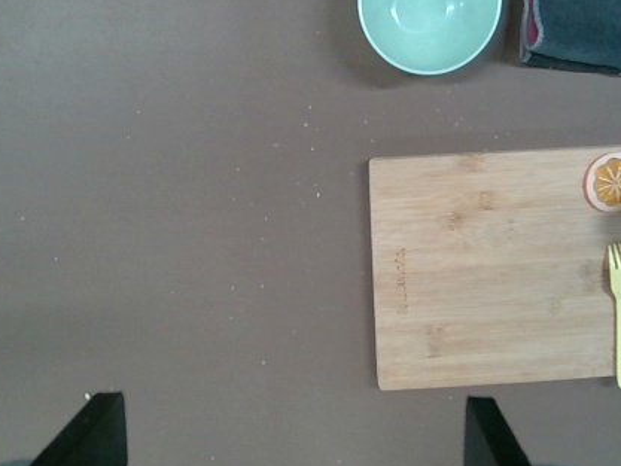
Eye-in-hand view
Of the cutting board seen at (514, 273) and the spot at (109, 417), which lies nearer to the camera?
spot at (109, 417)
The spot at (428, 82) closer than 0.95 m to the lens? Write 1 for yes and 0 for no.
1
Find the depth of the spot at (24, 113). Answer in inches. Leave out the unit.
21.6
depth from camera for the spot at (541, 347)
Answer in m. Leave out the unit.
0.577
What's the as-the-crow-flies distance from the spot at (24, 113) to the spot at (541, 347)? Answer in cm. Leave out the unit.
55.3
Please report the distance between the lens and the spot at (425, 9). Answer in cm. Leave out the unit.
50.0
